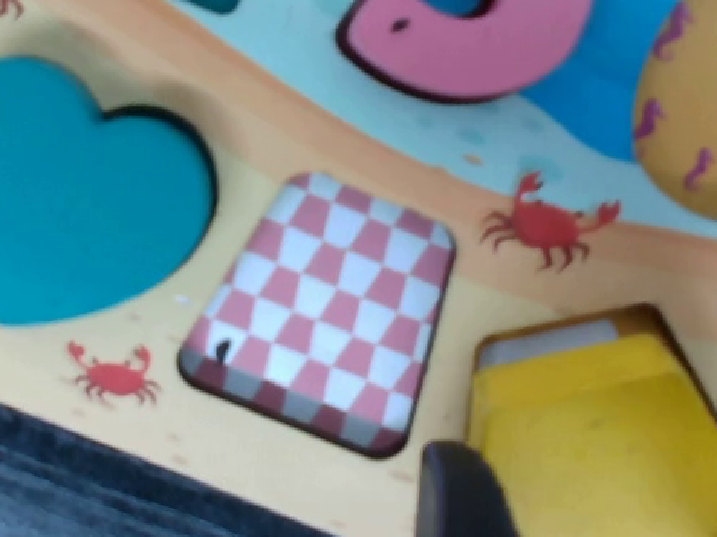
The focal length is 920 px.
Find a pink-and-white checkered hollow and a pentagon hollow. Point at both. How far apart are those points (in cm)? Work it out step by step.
Pink-and-white checkered hollow: at (326, 311), depth ~ 10.4 cm
Pentagon hollow: at (557, 331), depth ~ 10.0 cm
Difference in the image plane ~ 2.4 cm
Depth difference = 10.4 - 10.0 = 0.4 cm
Total distance = sqrt(difference in the image plane**2 + depth difference**2) = sqrt(2.4**2 + 0.4**2) = 2.4 cm
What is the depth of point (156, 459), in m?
0.11
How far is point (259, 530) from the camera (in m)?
0.12
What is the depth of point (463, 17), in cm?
9.3
